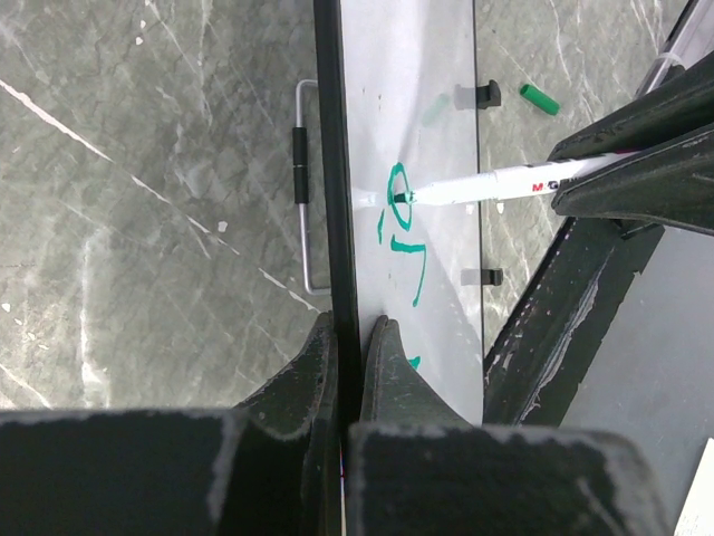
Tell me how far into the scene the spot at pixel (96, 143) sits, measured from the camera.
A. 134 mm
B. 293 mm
B. 293 mm
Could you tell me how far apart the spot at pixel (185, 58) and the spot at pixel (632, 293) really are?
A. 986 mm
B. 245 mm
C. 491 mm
C. 491 mm
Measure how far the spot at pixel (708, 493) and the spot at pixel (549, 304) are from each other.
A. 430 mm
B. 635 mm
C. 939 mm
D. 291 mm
A. 430 mm
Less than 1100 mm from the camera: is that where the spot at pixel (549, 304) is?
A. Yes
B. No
A. Yes
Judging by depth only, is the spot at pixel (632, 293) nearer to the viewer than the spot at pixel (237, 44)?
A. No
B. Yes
A. No
